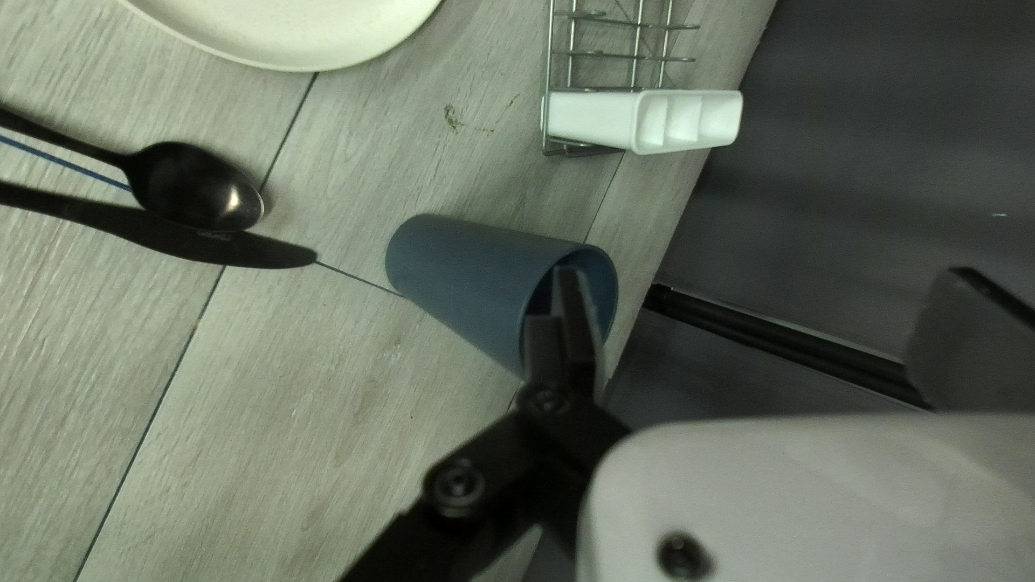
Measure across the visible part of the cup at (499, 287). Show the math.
Physical span ≈ 7.4 cm
Endpoints: (486, 353), (511, 230)
Span in the image = √((511 − 486)² + (353 − 230)²) = 126 px
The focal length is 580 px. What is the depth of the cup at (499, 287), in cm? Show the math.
Distance = focal length × physical span / span in the image = 580 × 7.4 / 126 = 34.1 cm
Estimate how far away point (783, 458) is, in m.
0.08
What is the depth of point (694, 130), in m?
0.45
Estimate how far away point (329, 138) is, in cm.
35.5
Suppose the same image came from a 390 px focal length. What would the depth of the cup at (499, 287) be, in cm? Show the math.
Distance = focal length × physical span / span in the image = 390 × 7.4 / 126 = 22.9 cm
